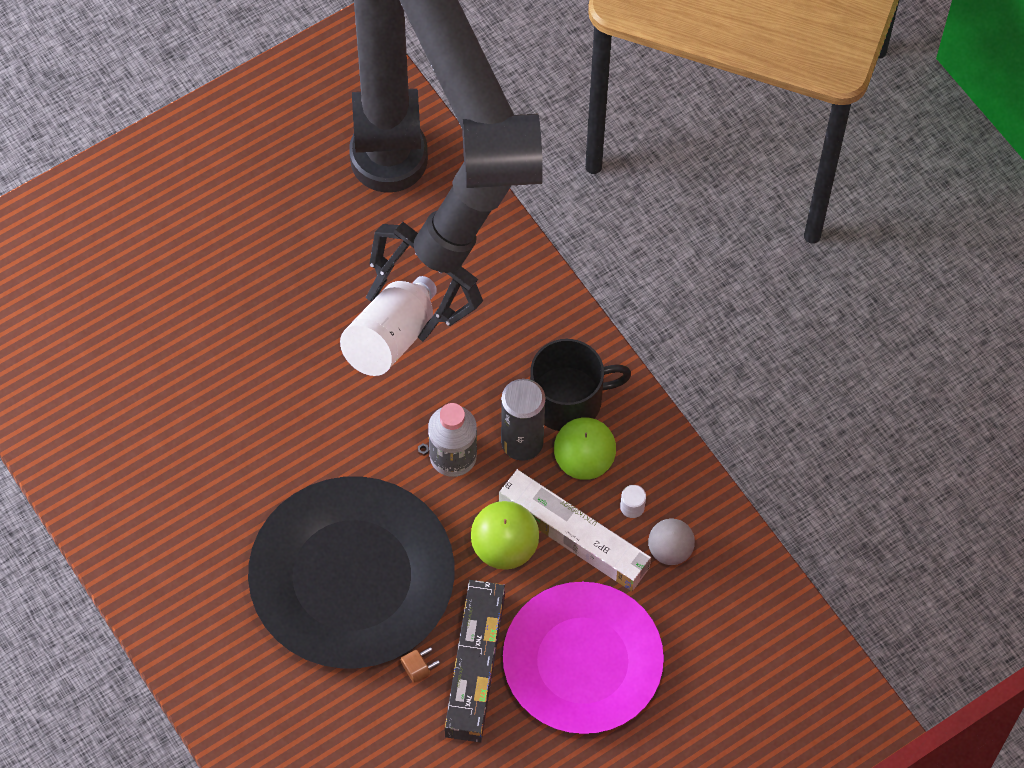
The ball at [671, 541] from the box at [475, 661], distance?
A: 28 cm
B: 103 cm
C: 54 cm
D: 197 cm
A
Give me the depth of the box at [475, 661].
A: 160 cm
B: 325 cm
B
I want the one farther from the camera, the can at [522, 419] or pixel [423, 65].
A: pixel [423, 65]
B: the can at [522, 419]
A
